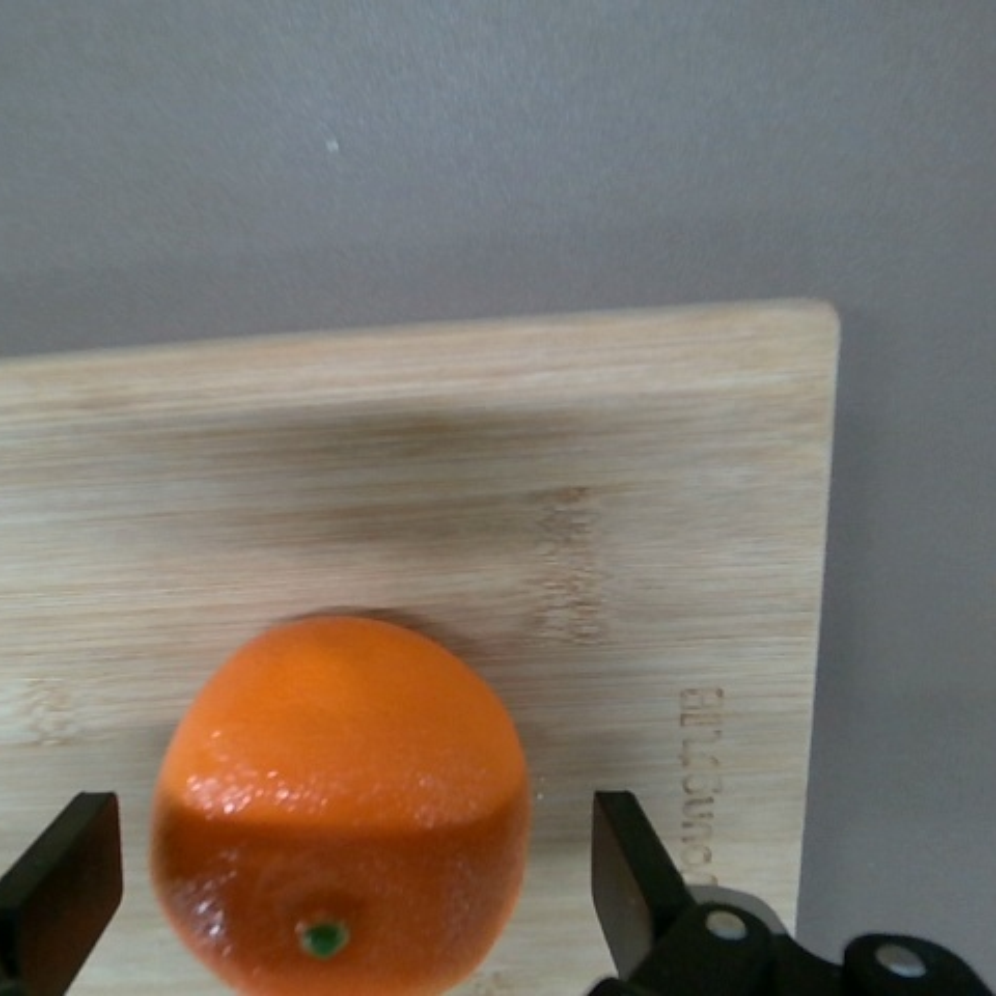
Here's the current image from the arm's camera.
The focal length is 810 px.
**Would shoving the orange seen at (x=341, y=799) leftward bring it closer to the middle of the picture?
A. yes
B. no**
B

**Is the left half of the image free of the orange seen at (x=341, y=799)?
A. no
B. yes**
A

